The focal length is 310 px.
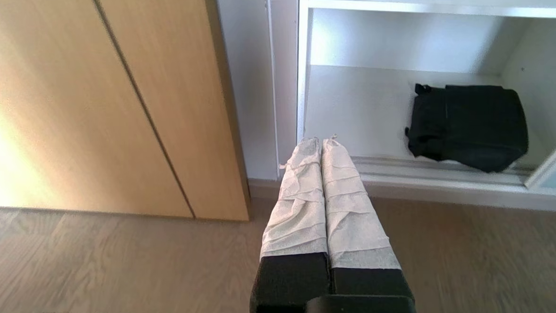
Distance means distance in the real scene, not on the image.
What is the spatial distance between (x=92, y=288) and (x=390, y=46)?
124.6cm

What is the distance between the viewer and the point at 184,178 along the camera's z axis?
73.5 cm

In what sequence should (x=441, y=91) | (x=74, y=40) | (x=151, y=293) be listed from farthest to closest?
(x=441, y=91) > (x=151, y=293) > (x=74, y=40)

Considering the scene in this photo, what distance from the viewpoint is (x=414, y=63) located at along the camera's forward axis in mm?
1217

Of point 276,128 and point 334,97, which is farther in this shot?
point 334,97

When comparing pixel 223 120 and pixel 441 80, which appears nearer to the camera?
pixel 223 120

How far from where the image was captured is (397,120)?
1041 mm

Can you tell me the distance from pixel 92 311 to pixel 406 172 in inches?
35.27

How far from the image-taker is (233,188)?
751 mm

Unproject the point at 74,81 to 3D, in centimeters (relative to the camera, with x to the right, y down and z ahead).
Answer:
(-35.1, -13.0, 54.1)

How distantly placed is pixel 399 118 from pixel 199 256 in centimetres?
77.4

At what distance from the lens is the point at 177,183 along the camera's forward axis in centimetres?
75.1

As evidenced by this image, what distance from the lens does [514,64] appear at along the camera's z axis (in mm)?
1084

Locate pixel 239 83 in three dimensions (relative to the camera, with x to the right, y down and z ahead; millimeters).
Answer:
(-81, -155, 660)

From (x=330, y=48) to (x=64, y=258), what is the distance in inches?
44.18

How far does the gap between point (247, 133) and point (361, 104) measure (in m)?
0.51

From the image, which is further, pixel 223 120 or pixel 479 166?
pixel 479 166

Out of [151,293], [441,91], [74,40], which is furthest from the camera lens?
[441,91]

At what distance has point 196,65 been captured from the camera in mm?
497

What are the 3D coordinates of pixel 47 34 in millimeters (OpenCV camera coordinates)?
(-350, -184, 479)

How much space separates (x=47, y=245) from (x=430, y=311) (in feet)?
3.36

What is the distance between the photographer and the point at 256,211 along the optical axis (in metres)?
0.90

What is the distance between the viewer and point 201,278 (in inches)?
30.53
